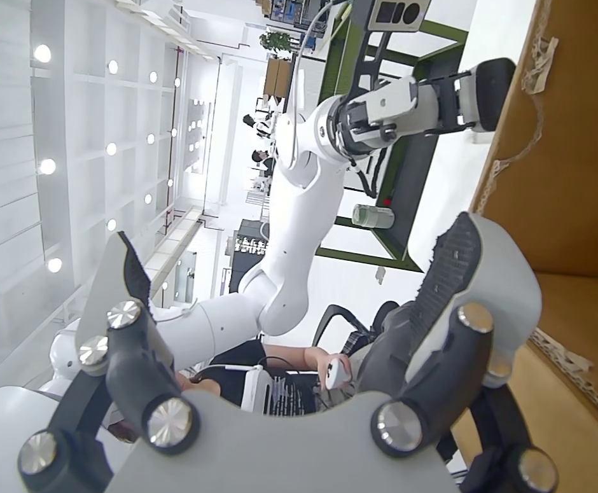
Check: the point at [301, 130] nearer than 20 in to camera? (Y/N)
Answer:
Y
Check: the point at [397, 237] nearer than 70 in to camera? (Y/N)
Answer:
Y
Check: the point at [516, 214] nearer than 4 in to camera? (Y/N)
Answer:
N
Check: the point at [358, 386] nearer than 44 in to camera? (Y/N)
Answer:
Y
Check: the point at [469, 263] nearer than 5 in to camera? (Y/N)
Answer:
Y
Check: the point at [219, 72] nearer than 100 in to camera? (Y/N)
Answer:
N
